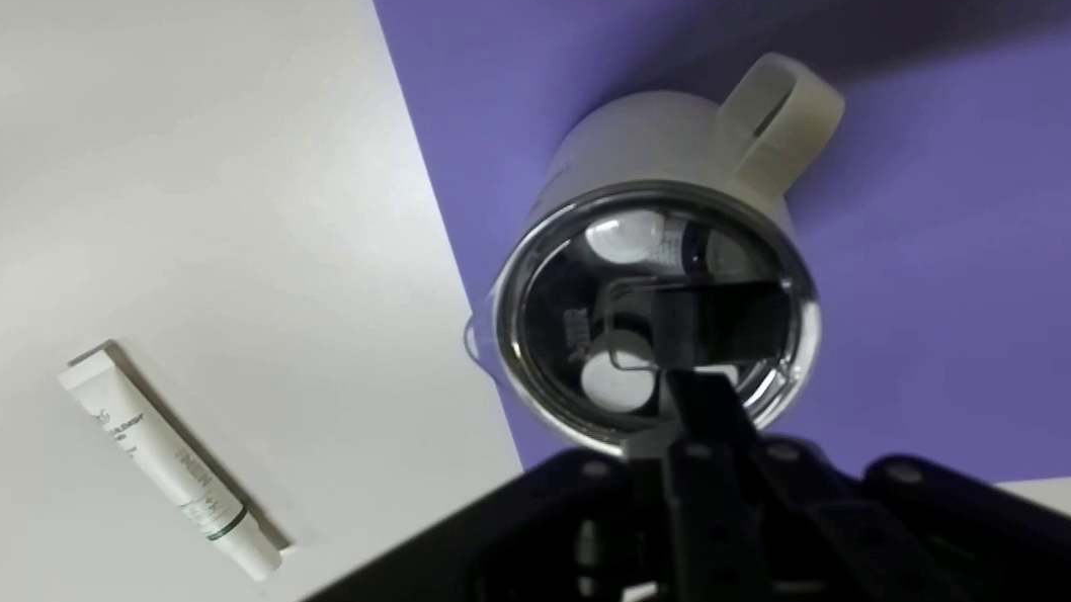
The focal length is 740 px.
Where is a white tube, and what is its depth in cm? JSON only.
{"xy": [168, 456], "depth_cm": 36.4}
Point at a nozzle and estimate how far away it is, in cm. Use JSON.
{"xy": [698, 325], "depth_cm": 19.7}
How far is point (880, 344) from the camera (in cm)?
29.7
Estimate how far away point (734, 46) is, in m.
0.247
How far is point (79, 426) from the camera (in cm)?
38.0
